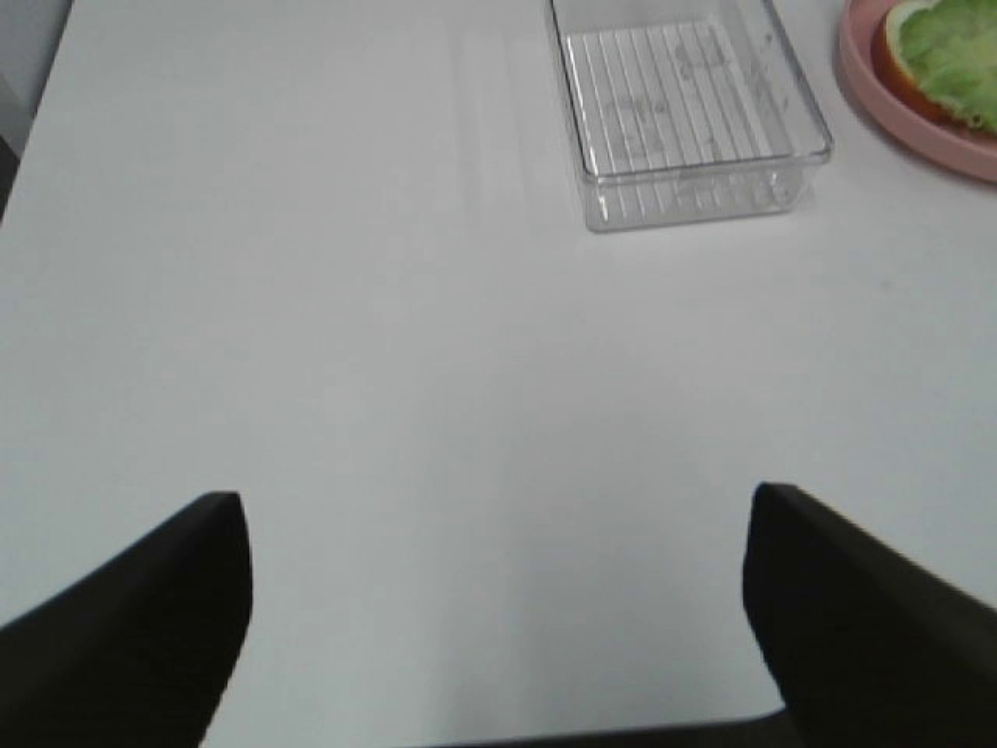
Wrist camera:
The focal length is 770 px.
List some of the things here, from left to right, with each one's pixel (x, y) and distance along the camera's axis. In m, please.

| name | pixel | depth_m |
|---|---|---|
| clear plastic basket | [679, 111] | 0.494 |
| green lettuce | [949, 47] | 0.473 |
| pink plate | [961, 151] | 0.441 |

